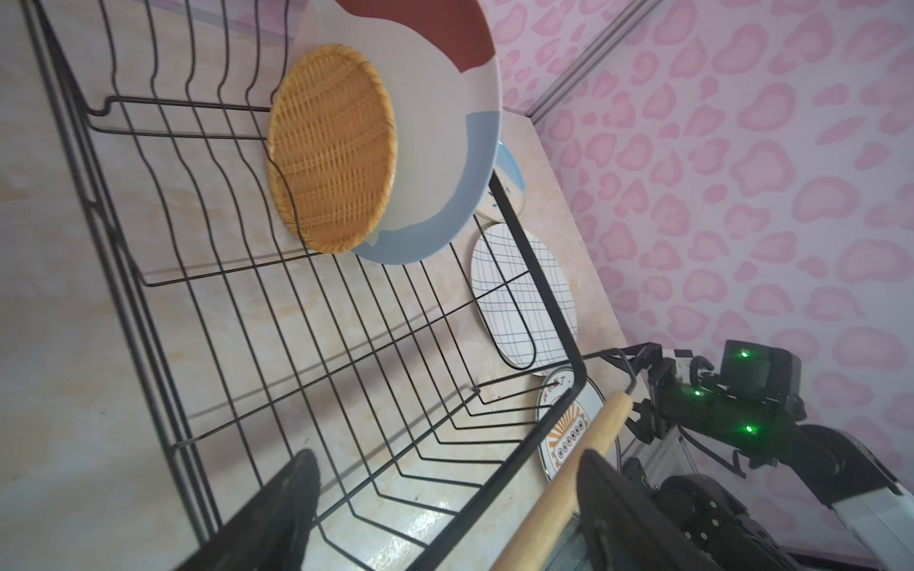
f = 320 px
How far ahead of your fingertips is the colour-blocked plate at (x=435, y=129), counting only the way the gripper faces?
approx. 24.5 centimetres
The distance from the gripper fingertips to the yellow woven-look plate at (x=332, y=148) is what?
approx. 31.0 centimetres
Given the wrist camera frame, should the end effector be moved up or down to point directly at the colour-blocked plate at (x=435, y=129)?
up
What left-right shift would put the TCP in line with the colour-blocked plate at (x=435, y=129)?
0.4 centimetres to the left
